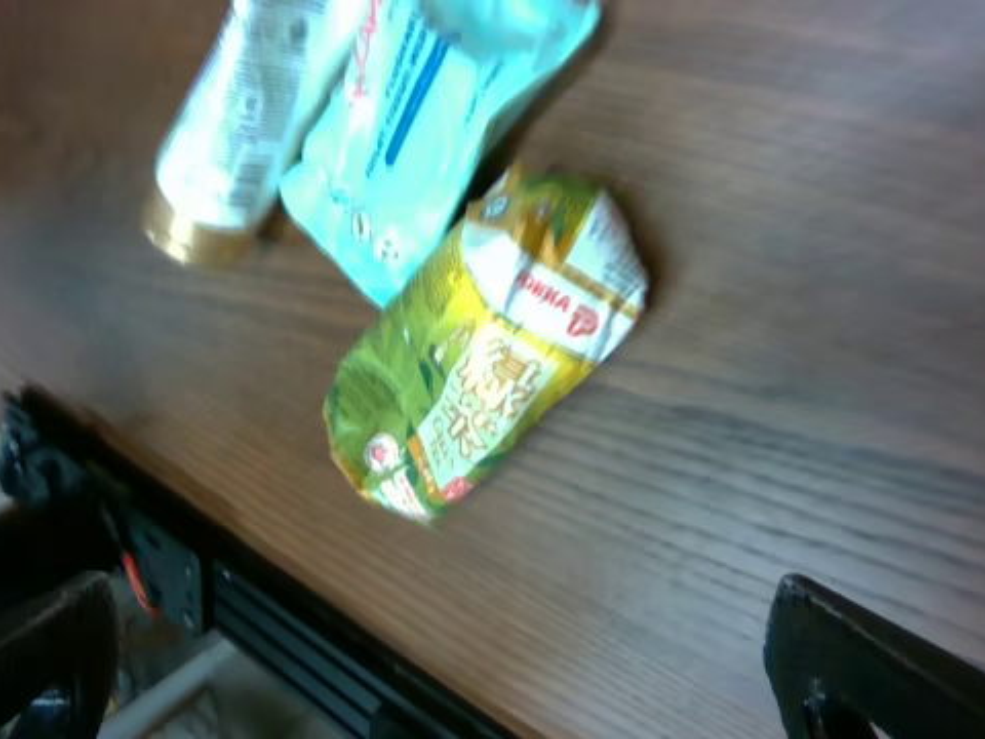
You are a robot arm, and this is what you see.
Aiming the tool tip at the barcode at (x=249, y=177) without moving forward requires 7.5cm to the left and 3.1cm up.
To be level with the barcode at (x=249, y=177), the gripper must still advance 19.1cm.
